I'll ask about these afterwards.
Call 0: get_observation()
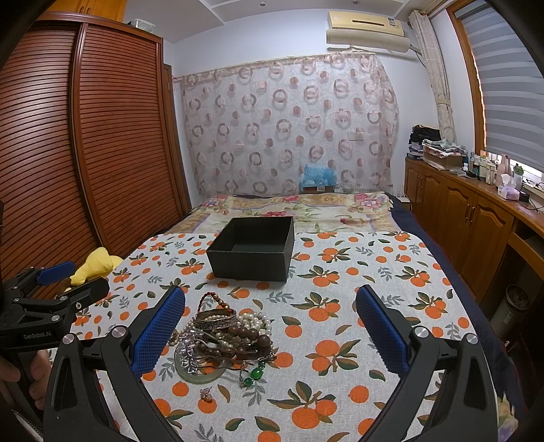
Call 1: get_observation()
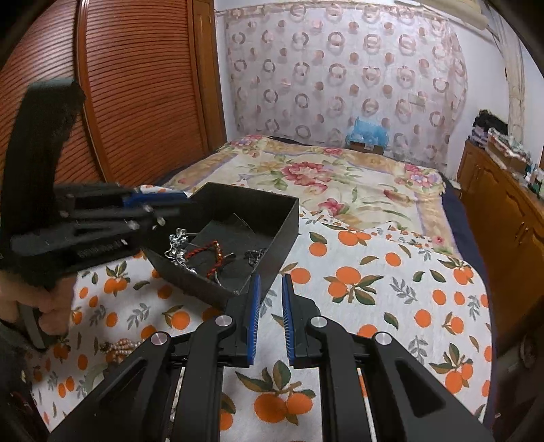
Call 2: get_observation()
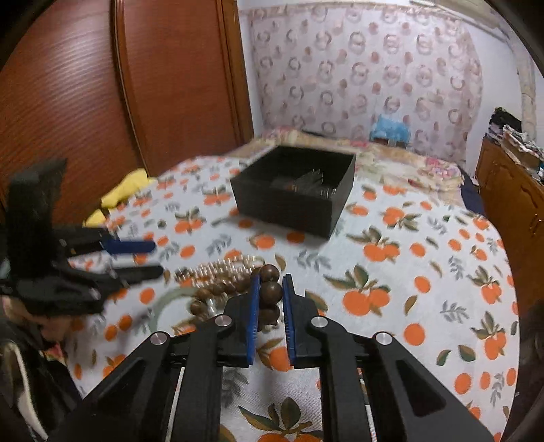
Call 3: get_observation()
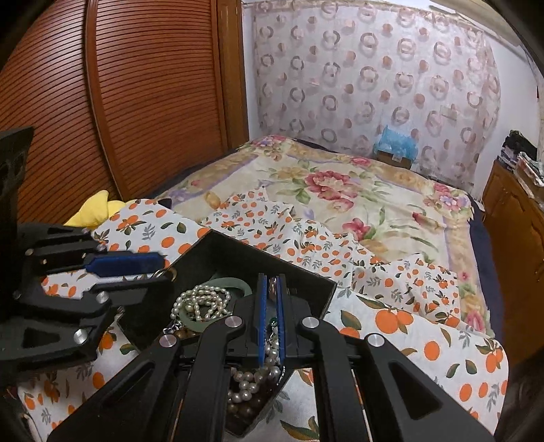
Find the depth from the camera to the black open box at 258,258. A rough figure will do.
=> 18 cm
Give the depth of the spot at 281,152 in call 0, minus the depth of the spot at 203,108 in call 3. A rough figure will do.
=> 111 cm
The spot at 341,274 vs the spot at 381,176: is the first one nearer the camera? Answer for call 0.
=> yes
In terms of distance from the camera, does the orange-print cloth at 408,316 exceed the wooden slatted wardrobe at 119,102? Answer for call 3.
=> no
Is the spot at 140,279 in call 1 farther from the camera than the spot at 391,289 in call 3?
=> no
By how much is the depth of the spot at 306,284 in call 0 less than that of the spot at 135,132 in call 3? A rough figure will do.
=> 38 cm
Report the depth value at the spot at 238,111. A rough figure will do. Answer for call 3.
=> 180 cm
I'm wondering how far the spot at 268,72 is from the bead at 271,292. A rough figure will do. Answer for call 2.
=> 237 cm
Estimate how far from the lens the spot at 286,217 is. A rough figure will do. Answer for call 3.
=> 62 cm
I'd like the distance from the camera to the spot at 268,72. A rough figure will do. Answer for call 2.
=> 177 cm
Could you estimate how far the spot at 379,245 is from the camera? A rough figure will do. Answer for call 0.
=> 38 cm
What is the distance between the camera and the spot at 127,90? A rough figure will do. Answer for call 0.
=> 79 cm
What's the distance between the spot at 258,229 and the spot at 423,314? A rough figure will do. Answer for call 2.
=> 21 cm
